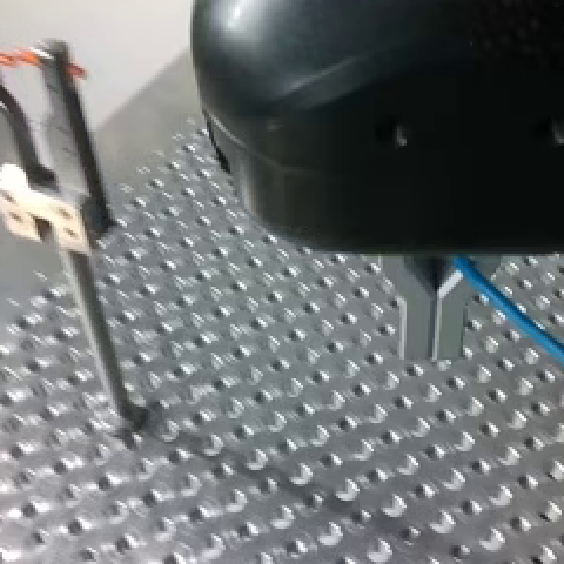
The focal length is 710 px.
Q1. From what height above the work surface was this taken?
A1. 26.3 centimeters

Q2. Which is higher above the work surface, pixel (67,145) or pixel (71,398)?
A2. pixel (67,145)

